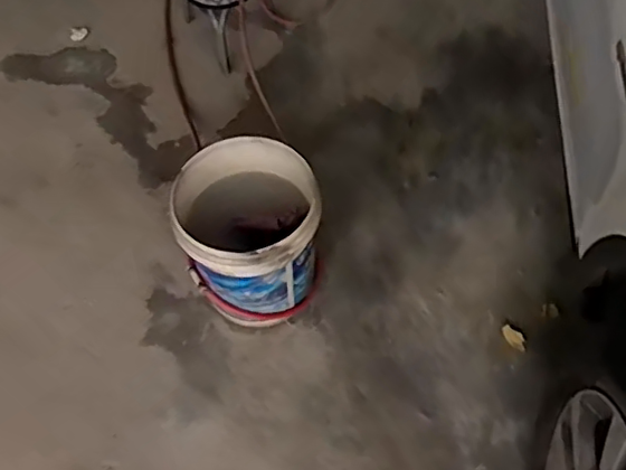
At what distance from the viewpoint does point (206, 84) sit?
1947mm

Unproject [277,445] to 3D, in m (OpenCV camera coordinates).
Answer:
(-0.076, 0.456, 1.426)

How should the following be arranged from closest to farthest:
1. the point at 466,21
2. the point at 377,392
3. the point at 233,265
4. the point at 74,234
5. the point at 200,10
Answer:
the point at 233,265 < the point at 377,392 < the point at 74,234 < the point at 200,10 < the point at 466,21

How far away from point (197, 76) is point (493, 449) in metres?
1.291

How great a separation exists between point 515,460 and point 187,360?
29.53 inches

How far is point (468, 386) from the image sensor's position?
151.2cm

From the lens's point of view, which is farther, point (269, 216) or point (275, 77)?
point (275, 77)

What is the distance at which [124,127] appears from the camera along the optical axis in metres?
1.896

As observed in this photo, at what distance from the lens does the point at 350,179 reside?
176.7 cm

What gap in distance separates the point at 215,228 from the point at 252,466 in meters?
0.509

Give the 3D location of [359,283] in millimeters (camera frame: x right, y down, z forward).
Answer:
(112, 118, 1598)

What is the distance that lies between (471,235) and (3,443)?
1.179 metres

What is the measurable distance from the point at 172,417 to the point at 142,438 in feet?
0.245

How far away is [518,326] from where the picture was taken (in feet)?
5.145

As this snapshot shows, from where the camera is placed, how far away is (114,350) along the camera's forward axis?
153.9cm

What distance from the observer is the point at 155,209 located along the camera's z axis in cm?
180.7

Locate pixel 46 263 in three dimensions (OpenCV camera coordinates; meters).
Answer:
(-0.668, 0.071, 1.652)

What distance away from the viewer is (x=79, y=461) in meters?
1.391

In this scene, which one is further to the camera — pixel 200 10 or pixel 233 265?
pixel 200 10

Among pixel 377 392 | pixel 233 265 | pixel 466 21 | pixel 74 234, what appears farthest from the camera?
pixel 466 21

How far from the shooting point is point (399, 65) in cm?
210.0

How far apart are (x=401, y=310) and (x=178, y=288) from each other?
1.758ft

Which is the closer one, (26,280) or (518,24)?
(26,280)
